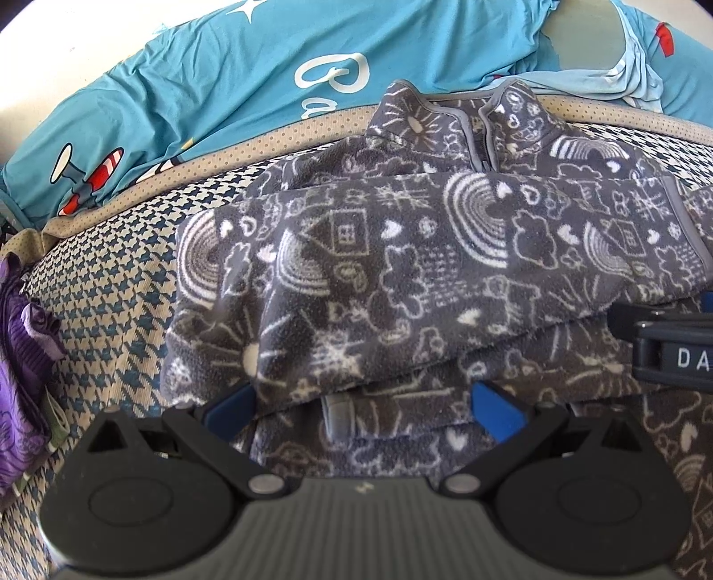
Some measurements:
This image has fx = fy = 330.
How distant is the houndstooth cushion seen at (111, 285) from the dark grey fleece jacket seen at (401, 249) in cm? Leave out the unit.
25.7
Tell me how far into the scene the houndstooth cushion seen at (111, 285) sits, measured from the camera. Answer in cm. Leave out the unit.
23.7
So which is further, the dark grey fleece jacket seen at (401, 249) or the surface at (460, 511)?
dark grey fleece jacket seen at (401, 249)
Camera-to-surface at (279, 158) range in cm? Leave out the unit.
29.5
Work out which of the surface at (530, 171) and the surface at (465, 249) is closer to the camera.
surface at (465, 249)
